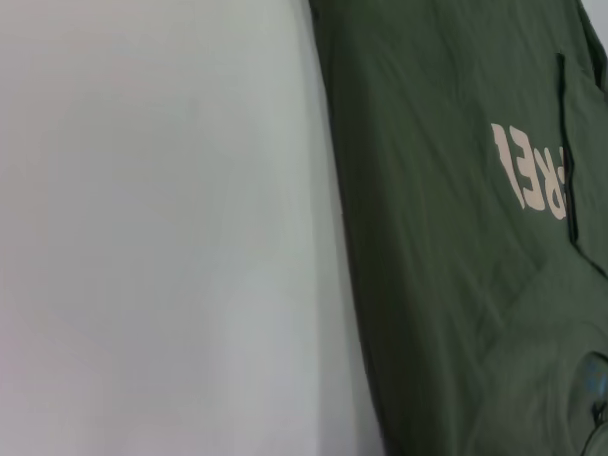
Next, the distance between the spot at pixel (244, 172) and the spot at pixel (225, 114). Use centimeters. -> 1.9 cm
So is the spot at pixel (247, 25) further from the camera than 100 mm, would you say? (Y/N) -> Y
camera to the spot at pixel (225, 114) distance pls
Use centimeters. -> 19.5 cm
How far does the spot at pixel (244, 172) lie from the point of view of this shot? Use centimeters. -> 19.5 cm
